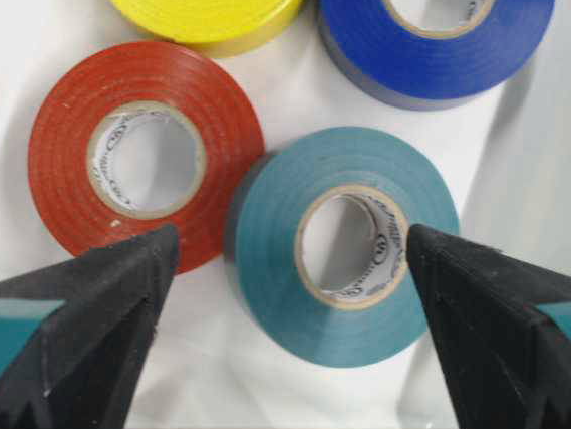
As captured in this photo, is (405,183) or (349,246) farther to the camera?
(349,246)

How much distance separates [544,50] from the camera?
0.708 ft

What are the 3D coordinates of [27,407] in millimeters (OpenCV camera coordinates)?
(-37, 28, 90)

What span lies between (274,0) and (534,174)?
101 millimetres

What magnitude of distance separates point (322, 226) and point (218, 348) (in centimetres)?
5.3

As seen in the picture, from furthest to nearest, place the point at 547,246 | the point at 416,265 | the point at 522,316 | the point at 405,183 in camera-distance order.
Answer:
the point at 547,246 → the point at 405,183 → the point at 416,265 → the point at 522,316

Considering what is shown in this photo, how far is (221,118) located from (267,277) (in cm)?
5.1

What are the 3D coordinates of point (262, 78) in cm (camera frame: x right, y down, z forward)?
(-0.8, -4.5, 21.2)

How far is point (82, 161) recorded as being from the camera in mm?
191

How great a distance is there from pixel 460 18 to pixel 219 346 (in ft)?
0.436

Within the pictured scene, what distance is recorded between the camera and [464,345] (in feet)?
0.442

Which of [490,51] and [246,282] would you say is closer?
[246,282]

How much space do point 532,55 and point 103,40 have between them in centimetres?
14.4

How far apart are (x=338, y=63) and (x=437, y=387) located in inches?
4.35

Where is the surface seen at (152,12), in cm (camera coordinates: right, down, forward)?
(-4.1, -6.1, 19.3)

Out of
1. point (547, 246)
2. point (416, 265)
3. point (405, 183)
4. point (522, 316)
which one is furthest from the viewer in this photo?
point (547, 246)

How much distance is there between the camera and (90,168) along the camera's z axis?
0.628 feet

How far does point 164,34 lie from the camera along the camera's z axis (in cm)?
19.4

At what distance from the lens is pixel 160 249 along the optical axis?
0.149 meters

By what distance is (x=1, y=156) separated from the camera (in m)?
0.209

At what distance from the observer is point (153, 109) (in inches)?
7.59

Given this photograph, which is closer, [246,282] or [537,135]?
[246,282]

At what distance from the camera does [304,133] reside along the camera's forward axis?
0.212m
